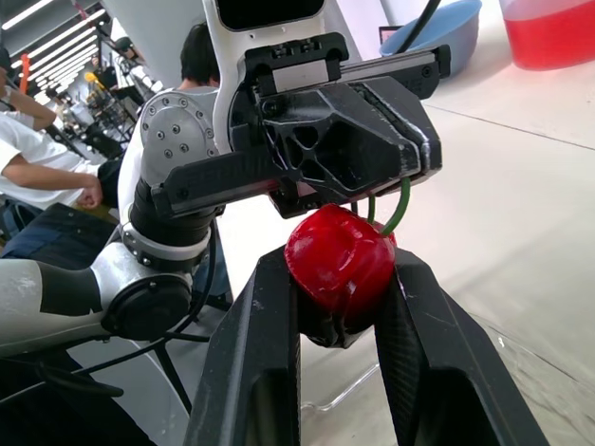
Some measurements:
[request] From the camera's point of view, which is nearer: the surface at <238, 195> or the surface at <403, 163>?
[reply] the surface at <403, 163>
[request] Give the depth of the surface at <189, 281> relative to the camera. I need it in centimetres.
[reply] 30.4 cm
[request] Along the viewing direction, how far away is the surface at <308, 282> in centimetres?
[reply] 7.2 cm
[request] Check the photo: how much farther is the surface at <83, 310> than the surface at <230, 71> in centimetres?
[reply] 12.8 cm
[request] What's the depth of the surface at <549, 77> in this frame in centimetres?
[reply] 47.5 cm
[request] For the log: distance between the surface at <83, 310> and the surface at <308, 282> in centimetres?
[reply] 25.6 cm
